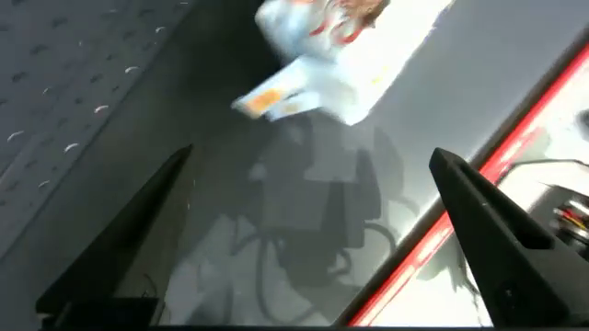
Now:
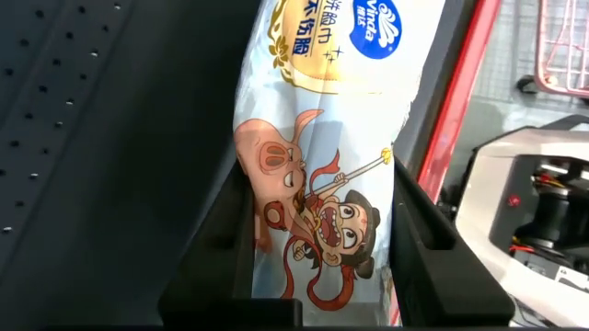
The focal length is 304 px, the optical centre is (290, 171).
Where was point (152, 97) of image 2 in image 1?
[251, 27]
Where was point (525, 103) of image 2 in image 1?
[583, 136]
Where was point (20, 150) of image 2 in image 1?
[131, 42]
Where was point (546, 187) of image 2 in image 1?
[566, 222]
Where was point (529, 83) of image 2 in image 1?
out of view
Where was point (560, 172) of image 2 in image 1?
[587, 214]
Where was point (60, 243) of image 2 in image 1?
[139, 133]
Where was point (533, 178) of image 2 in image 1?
[555, 211]
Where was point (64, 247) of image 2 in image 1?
[142, 138]
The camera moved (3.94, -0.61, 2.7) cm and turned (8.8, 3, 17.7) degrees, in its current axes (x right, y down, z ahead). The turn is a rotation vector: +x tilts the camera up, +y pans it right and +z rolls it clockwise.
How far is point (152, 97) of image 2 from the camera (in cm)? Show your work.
Same point in image 1: (251, 27)
Lens distortion: small
Corrected for the turn = (251, 27) rotated by (-8.8, -3, -17.7) degrees = (204, 99)
Shift in x = 204 - 152 = 52 px
Pixels from centre = 204 - 290 = -86 px
Depth = (focal length * move right - pixels from centre * move ahead) / shift = (304 * 3.94 - (-86) * 2.7) / 52 = (1197.76 - (-232.2)) / 52 = 1429.96 / 52 = 27.5 cm
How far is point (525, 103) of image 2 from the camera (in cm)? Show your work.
Same point in image 1: (583, 136)
Lens distortion: small
Corrected for the turn = (583, 136) rotated by (-8.8, -3, -17.7) degrees = (531, 104)
Shift in x = 531 - 525 = 6 px, too small to triangulate
Depth by eye ≈ 105.6 cm
